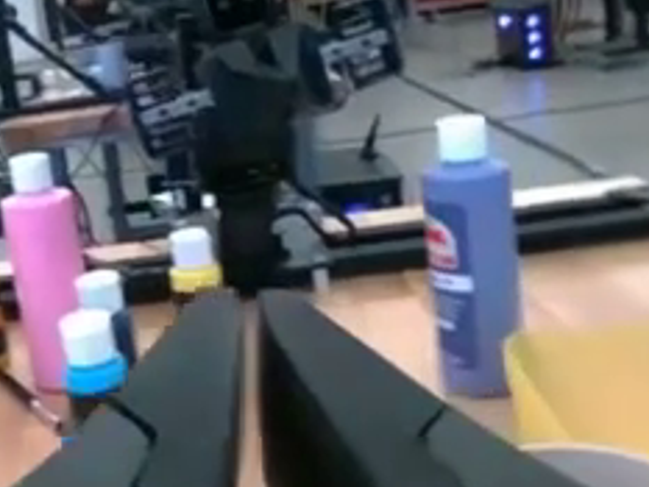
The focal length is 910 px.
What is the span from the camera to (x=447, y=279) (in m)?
0.55

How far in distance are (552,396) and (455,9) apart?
206.94 inches

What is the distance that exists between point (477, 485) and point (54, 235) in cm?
55.6

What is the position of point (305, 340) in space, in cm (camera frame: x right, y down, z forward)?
(-0.2, 0.9, 9.1)

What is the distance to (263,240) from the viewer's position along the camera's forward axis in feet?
2.50

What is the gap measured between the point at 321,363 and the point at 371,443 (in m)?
0.02

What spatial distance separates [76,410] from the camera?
47.1 centimetres

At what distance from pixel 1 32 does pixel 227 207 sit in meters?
1.50

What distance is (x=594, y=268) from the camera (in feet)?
2.47

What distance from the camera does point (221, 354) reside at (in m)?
0.09

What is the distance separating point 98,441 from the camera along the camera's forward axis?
0.07 metres

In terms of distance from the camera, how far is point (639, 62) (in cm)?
573.0

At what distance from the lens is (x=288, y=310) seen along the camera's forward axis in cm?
9.9

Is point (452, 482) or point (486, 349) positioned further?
point (486, 349)

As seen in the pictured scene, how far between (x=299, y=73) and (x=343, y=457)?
543 mm

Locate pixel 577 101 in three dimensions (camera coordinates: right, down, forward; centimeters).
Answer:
(135.1, -78.7, 518.4)

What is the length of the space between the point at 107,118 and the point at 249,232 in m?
1.27

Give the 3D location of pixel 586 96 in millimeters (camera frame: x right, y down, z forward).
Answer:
(1422, -832, 5283)

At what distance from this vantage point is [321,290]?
2.496 ft
